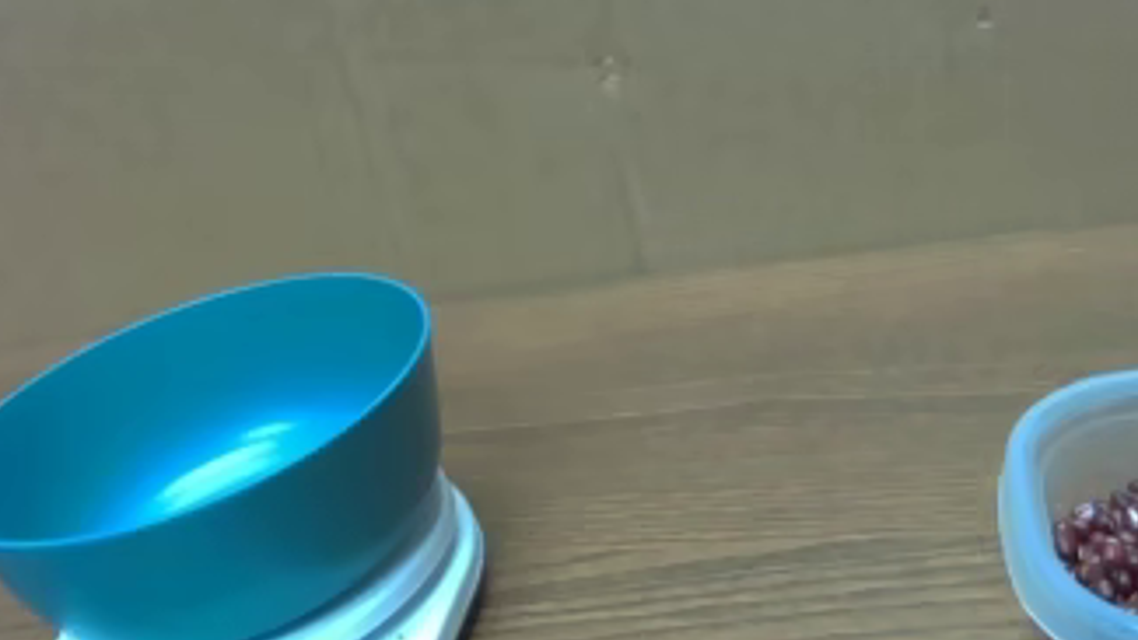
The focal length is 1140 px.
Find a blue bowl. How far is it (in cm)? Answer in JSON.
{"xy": [162, 459], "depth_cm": 44.1}
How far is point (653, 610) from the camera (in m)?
0.390
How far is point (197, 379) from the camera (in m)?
0.446
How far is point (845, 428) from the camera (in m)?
0.465
